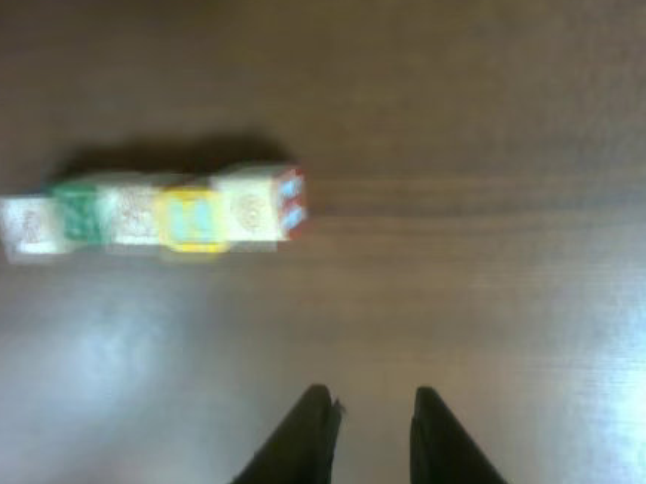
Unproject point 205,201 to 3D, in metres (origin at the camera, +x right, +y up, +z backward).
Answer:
(-0.052, 0.018, -0.222)

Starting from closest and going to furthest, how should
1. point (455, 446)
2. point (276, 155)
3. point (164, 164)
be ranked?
point (455, 446)
point (276, 155)
point (164, 164)

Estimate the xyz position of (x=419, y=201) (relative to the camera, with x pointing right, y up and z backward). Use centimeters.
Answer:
(4.6, 1.9, -22.2)

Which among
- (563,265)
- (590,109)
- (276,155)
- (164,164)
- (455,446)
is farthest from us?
(164,164)

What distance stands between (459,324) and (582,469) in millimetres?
105

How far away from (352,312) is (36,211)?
0.552 ft

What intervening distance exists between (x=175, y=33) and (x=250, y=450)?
24.4cm

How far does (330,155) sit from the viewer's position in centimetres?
22.9

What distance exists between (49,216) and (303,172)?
130 millimetres

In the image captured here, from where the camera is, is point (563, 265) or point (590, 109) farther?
point (563, 265)

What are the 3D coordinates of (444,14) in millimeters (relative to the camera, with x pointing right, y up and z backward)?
(50, 94, -193)

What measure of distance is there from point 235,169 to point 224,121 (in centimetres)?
2.4

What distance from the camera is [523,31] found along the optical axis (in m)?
0.186

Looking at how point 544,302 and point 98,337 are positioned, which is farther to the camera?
point 98,337

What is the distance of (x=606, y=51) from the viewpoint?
0.585 feet

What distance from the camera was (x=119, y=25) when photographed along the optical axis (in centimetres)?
24.1

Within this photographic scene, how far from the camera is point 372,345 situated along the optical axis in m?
0.257

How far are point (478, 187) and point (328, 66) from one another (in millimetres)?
87

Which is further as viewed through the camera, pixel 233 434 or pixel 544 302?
pixel 233 434

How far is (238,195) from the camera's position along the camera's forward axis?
0.216m

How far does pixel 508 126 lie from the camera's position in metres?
0.199

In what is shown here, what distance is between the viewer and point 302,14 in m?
0.211

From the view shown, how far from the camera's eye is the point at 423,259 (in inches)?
9.10
